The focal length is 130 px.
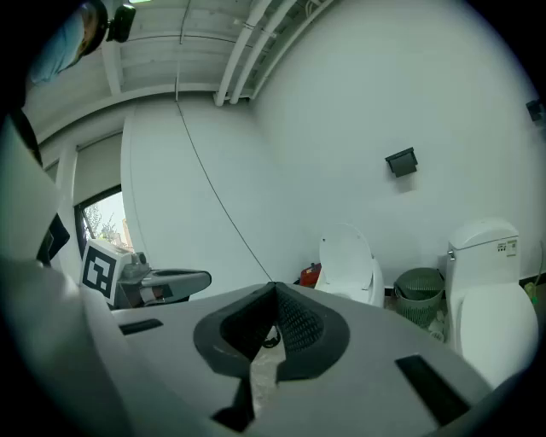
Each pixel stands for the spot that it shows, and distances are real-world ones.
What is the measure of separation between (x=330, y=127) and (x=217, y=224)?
4.076 ft

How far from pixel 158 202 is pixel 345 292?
149.1 centimetres

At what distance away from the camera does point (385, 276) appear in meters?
0.852

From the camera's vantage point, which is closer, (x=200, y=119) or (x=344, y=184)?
(x=344, y=184)

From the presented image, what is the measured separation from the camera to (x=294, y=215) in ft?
5.030

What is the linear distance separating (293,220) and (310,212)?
0.856ft

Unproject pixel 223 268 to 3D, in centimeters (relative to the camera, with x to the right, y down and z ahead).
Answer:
(-43.3, 41.8, 100.3)

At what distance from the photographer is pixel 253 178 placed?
4.397 ft

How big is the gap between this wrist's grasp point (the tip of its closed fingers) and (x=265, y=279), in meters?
1.198

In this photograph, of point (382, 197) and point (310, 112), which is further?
point (310, 112)

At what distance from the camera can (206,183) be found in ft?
3.481

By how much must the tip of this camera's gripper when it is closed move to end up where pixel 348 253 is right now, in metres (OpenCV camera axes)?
(0.468, 0.165, 0.635)

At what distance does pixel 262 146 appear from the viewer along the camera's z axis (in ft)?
4.931

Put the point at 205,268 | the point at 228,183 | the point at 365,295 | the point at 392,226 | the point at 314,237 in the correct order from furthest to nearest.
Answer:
the point at 314,237
the point at 228,183
the point at 205,268
the point at 392,226
the point at 365,295

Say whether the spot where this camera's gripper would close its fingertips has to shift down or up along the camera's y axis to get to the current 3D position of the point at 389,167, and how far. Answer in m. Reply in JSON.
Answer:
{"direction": "up", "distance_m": 0.392}

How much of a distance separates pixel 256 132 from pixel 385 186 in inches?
61.53

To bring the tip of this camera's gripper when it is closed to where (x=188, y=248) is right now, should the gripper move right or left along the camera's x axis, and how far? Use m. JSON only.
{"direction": "left", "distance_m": 0.679}

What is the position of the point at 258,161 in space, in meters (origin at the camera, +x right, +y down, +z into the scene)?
(-0.203, -0.660, 1.418)

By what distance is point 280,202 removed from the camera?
1465mm

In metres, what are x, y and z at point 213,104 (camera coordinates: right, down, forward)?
(-0.777, -1.433, 1.215)

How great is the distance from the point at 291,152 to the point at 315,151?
30.1 cm

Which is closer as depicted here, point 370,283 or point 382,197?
point 370,283

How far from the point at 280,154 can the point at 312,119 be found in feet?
1.810

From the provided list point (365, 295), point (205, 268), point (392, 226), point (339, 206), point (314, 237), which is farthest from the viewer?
point (314, 237)

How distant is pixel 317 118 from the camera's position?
3.018ft

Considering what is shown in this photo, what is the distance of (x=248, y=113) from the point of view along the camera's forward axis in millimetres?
1500

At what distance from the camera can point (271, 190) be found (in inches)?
56.45
